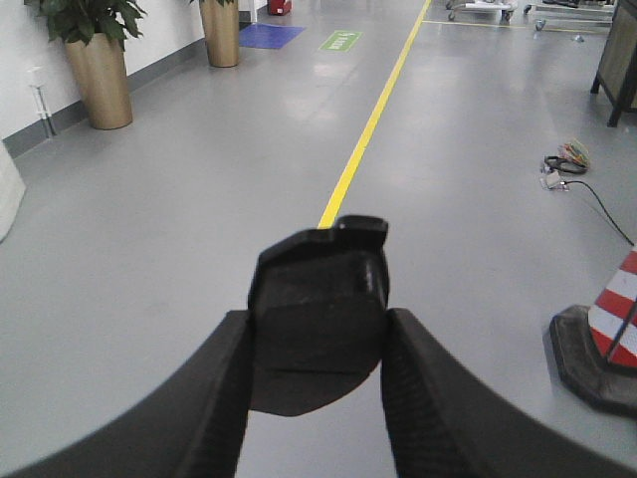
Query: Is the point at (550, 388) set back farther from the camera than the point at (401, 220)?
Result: No.
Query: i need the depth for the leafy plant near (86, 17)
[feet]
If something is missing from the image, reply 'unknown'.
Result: 8.1
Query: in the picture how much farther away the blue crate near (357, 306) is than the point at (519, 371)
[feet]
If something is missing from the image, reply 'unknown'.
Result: unknown
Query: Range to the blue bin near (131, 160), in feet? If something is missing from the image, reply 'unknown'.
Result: unknown
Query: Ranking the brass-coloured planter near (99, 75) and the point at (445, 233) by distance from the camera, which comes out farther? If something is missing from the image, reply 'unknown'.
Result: brass-coloured planter near (99, 75)
